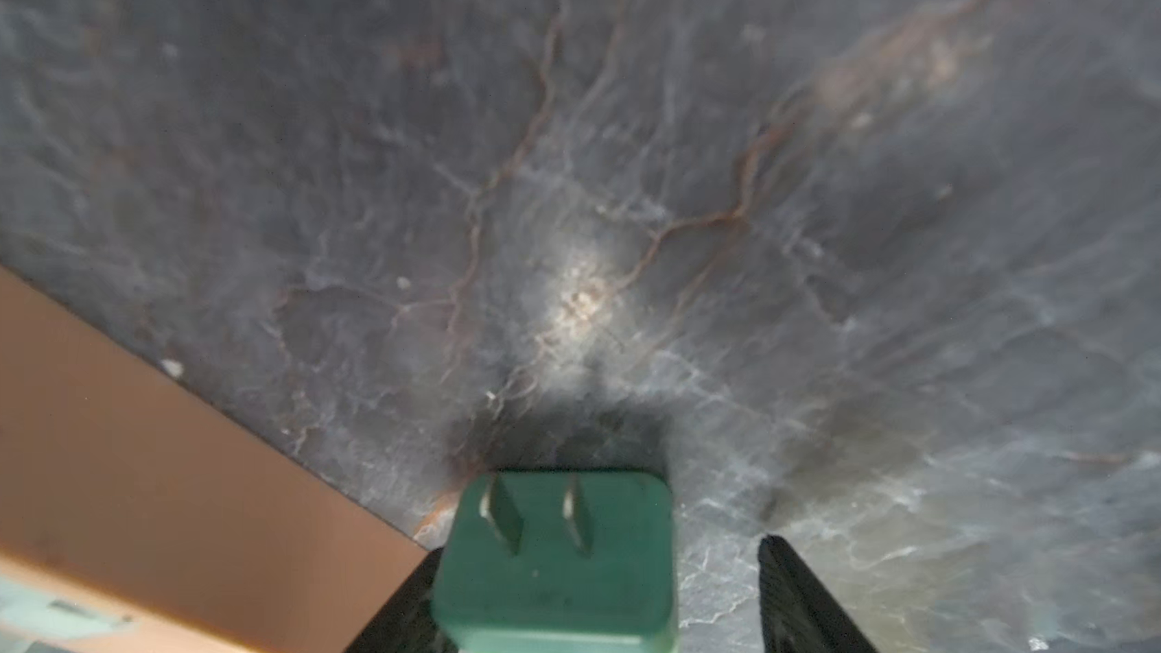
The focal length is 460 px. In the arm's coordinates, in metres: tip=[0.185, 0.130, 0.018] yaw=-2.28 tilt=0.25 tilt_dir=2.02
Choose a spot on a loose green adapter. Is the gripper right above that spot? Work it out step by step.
Loose green adapter: at (563, 609)
Spot straight below the gripper: (609, 586)
Error right in the picture ≈ -0.006 m
Error up in the picture ≈ 0.021 m (measured in the arm's xy plane; from this camera angle, the point appears below the landing spot)
Picture right, in the arm's axes = (cos(yaw), sin(yaw)) = (cos(-2.28), sin(-2.28)) = (-0.651, -0.759)
Picture up, in the arm's axes = (-sin(yaw), cos(yaw)) = (0.759, -0.651)
Move = error right × picture right + error up × picture up = -0.006 × (-0.651, -0.759) + 0.021 × (0.759, -0.651) = (0.020, -0.009) m
Target = tip + move = (0.185, 0.130) + (0.020, -0.009) = (0.205, 0.121) m
Length of the move = √(0.020² + (-0.009)²) = 0.022 m
Lined up (within 0.02 m)? 0.022 ≥ 0.02, so no
